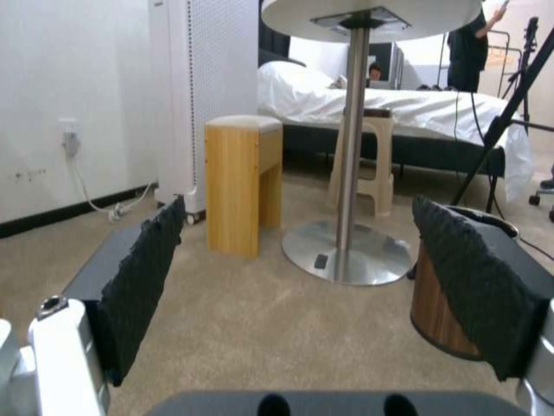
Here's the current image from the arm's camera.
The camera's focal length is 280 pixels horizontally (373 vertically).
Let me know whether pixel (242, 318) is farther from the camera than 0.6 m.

Yes

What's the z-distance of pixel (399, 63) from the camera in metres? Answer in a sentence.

The depth of pixel (399, 63) is 5.05 m.

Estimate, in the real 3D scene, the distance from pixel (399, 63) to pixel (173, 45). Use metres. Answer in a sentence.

The straight-line distance between pixel (399, 63) and pixel (173, 45) is 4.79 m.

